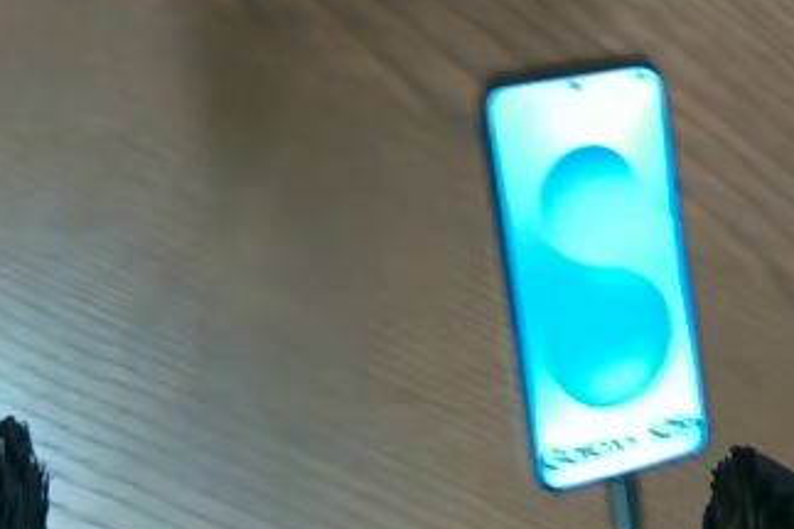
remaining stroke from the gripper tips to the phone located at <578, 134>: 0.213 m
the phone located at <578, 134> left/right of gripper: right
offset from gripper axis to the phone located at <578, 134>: right 0.077 m; down 0.032 m
